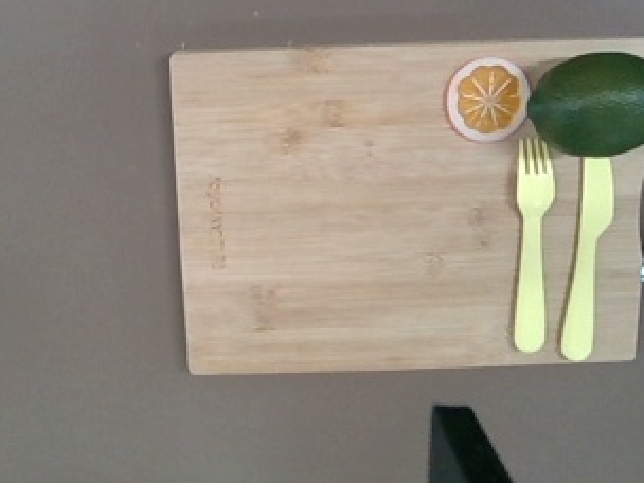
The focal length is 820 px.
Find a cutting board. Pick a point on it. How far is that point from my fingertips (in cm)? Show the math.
Where the fingertips would meet: pixel (196, 424), depth ≈ 16.4 cm
Cutting board: pixel (352, 229), depth ≈ 57.6 cm
Ahead = object depth - fingertip depth = 57.6 - 16.4 = 41.2 cm
Right of the fingertips ≈ 8.2 cm
Down from the fingertips ≈ 1.3 cm
Straight-line distance = √(ahead² + right² + down²) = √(41.2² + 8.2² + 1.3²) = 42.0 cm
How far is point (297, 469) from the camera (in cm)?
63.2
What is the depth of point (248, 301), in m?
0.59
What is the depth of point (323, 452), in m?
0.63
